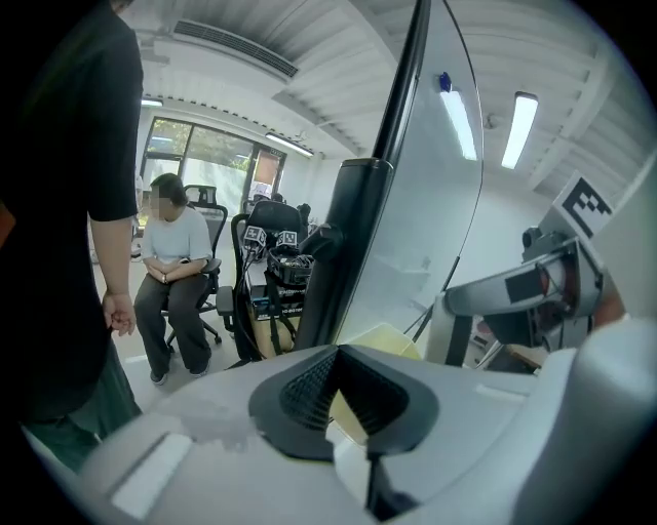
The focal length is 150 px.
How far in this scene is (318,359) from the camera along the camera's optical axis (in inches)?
3.16

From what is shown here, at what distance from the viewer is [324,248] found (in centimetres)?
11.3

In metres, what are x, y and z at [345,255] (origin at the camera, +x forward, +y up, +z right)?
(0.117, 0.006, 0.011)

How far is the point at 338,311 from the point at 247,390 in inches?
3.64

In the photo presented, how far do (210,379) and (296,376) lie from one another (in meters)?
0.040

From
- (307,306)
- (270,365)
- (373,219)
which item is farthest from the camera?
(307,306)

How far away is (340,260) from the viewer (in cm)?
12.0

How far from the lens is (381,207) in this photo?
0.108 m

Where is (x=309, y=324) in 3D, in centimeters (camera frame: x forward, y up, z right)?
(14.5, -6.0, -2.1)

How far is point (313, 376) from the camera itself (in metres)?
0.073

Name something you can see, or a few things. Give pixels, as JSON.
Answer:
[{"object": "yellow box wall", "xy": [372, 344]}]

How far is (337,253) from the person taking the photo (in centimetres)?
11.8

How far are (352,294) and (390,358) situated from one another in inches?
2.48

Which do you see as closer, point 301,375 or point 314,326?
point 301,375

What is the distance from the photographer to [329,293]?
0.128 metres

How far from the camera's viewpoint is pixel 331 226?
0.374ft

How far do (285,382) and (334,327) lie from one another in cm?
8.2

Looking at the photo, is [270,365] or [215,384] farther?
[270,365]
